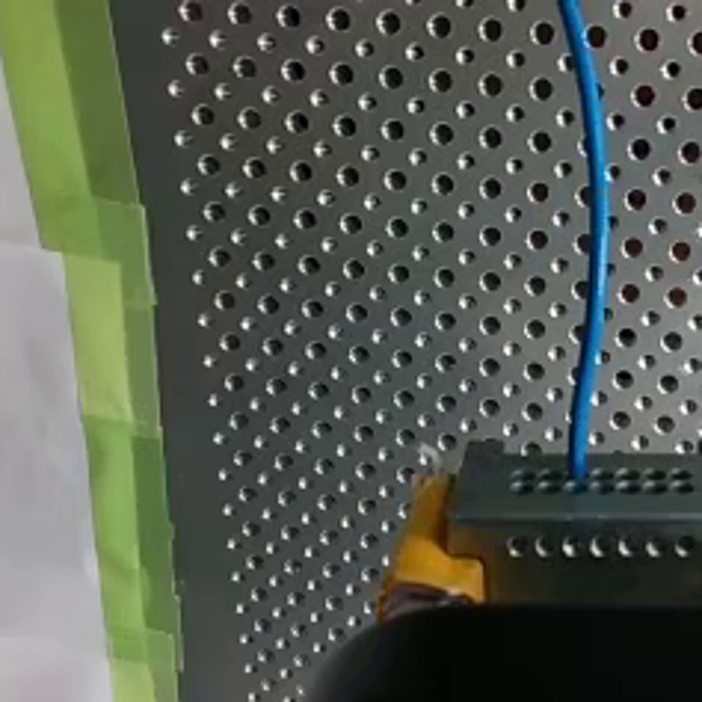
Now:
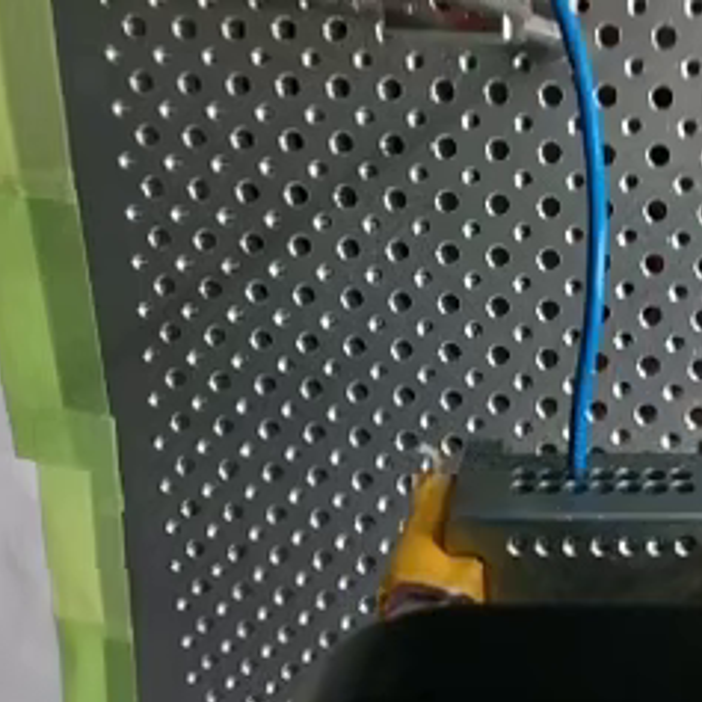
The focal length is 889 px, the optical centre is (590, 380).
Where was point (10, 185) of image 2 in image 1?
out of view
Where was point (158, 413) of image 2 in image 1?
[190, 201]
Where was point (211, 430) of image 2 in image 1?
[245, 220]
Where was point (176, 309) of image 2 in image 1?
[208, 89]
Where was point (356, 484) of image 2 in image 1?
[393, 276]
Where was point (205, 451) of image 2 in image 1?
[239, 242]
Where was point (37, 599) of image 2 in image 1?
[63, 398]
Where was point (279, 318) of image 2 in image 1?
[316, 100]
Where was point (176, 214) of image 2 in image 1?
out of view
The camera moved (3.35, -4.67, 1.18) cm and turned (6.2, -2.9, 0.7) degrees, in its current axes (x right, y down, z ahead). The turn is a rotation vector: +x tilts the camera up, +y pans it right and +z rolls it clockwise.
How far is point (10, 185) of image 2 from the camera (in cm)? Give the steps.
Same point in image 1: out of view, so can't triangulate
Depth by eye ≈ 36.4 cm
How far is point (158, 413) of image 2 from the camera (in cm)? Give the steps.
Same point in image 1: (190, 201)
Lens distortion: small
Corrected for the turn = (190, 201) rotated by (-6.2, 2.9, -0.7) degrees = (247, 306)
Disparity in y = 306 - 413 = -107 px
Pixels from centre = 306 - 380 = -74 px
Depth = (focal length × move down - pixels from centre × move ahead) / disparity = (889 × (-4.67) - (-74) × 1.18) / (-107) = (-4151.63 - (-87.32)) / (-107) = -4064.31 / (-107) = 38.0 cm
